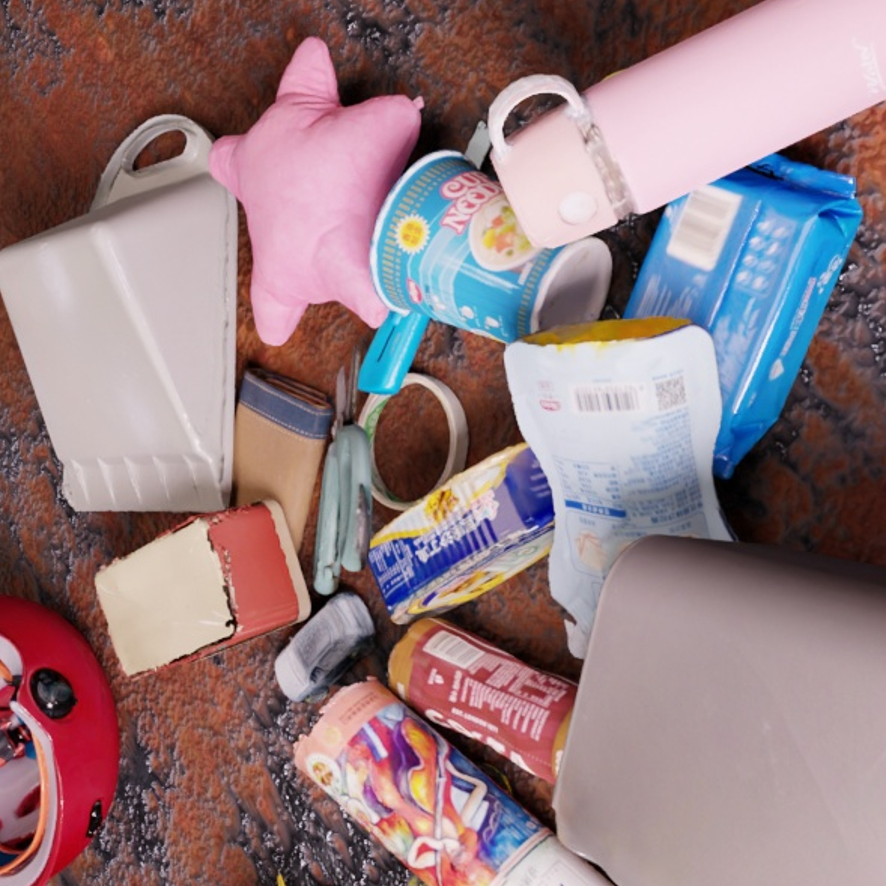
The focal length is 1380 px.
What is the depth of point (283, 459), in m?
0.92
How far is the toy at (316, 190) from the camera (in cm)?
86.6
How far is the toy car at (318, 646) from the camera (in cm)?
90.1
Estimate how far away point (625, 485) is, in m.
0.68
